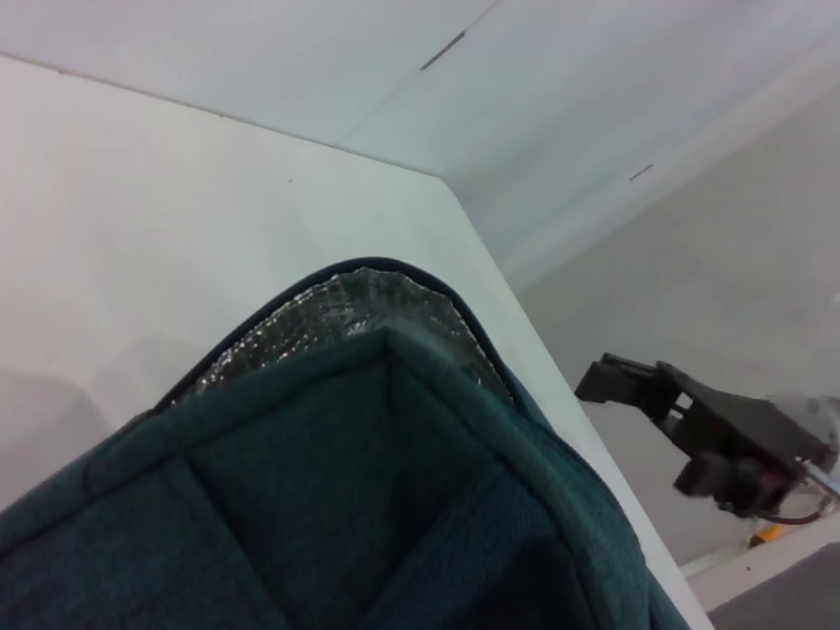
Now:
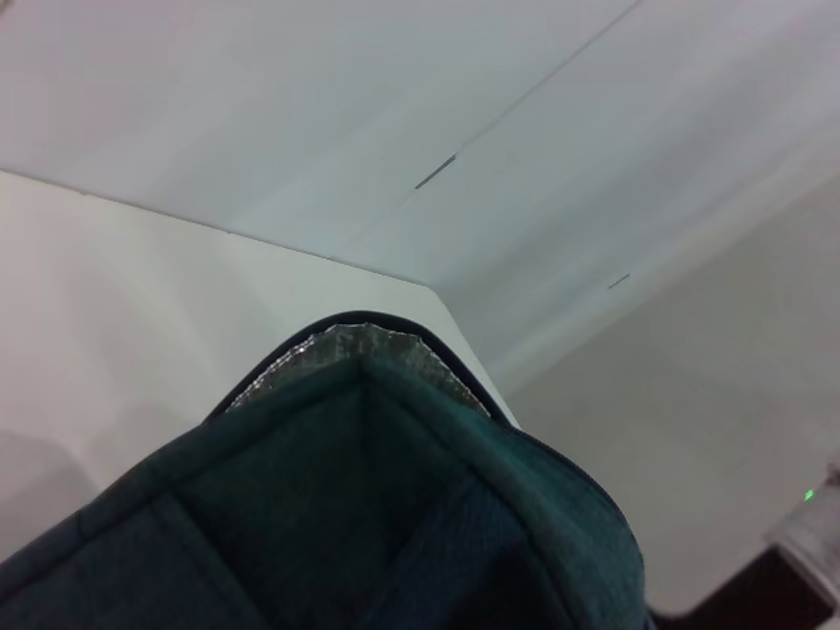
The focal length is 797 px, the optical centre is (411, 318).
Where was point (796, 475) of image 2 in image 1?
[811, 369]
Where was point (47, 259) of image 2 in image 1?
[25, 145]
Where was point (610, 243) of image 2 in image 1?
[632, 130]
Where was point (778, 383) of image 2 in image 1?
[800, 277]
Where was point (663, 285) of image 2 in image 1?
[686, 175]
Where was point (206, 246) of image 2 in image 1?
[198, 132]
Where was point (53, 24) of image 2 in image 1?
out of view
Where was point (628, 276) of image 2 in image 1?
[649, 165]
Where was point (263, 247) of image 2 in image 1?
[260, 134]
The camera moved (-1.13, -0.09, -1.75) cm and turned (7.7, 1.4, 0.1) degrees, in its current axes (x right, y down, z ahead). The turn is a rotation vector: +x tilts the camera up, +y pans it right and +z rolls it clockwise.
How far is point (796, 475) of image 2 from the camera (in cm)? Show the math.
Match in image 1: (811, 369)
Lens distortion: small
With the camera's turn undone = (811, 369) rotated by (-7.7, -1.4, -0.1) degrees = (794, 476)
Disparity in x = 794 - 796 = -2 px, too small to triangulate
Depth by eye ≈ 148.3 cm
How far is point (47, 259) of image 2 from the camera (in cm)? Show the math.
Match in image 1: (25, 145)
Lens distortion: small
With the camera's turn undone = (25, 145) rotated by (-7.7, -1.4, -0.1) degrees = (8, 254)
Disparity in x = 8 - 47 = -39 px
Pixels from centre = 8 - 411 = -403 px
Depth = (focal length * move right - pixels from centre * move ahead) / disparity = (797 * (-1.13) - (-403) * (-1.75)) / (-39) = (-900.61 - 705.25) / (-39) = -1605.86 / (-39) = 41.2 cm
